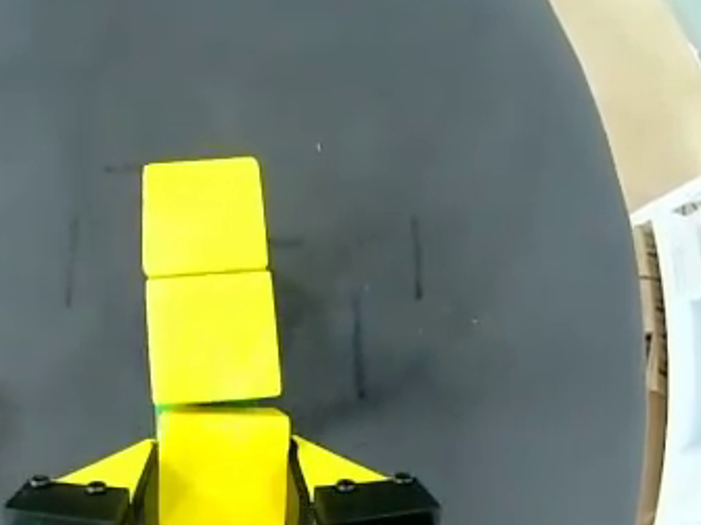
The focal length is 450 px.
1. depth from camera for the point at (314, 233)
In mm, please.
Approximately 202 mm.
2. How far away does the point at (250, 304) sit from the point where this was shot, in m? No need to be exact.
Approximately 0.10 m.
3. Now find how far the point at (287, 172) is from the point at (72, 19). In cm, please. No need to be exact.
Approximately 17 cm.
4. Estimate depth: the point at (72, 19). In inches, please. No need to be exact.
Approximately 8 in.
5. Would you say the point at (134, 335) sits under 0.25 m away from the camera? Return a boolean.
True
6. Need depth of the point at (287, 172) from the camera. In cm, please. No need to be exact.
Approximately 21 cm.
